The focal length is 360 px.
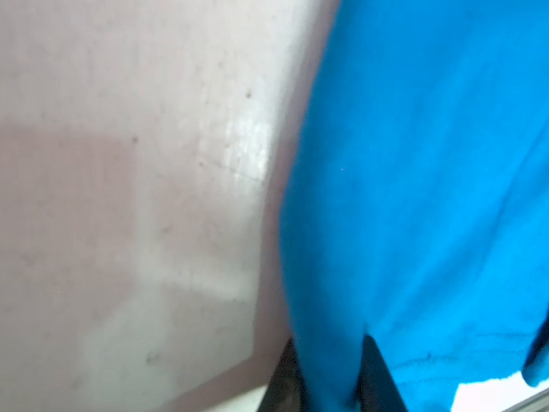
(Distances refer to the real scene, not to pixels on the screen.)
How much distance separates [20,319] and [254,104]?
0.05 m

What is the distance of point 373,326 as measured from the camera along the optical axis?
98mm

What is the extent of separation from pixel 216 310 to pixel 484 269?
0.253 feet

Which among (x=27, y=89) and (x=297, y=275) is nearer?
(x=27, y=89)

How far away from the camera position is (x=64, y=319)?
0.244 ft

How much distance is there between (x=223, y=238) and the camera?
77 mm

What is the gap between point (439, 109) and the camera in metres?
0.07

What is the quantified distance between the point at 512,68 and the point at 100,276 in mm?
91

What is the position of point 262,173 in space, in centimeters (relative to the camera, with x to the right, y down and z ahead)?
(-0.2, -0.6, 7.2)

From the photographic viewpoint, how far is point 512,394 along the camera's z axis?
18.1 cm

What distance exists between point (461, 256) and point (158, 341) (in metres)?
0.08

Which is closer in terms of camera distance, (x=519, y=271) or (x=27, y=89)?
(x=27, y=89)

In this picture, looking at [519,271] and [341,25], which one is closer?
[341,25]

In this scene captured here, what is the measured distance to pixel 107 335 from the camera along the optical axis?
7.9cm

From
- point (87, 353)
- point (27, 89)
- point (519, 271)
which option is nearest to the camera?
point (27, 89)

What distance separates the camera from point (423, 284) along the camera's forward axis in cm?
9.6

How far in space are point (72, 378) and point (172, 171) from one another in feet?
0.15

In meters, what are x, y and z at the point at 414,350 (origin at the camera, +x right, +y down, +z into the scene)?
(0.043, 0.041, 0.111)

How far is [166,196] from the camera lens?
0.07 m

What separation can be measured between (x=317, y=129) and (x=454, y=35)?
0.03 meters

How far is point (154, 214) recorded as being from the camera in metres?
0.07

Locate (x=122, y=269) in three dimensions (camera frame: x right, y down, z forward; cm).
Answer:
(-2.7, 1.0, 7.3)

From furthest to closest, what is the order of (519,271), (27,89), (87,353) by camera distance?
(519,271)
(87,353)
(27,89)
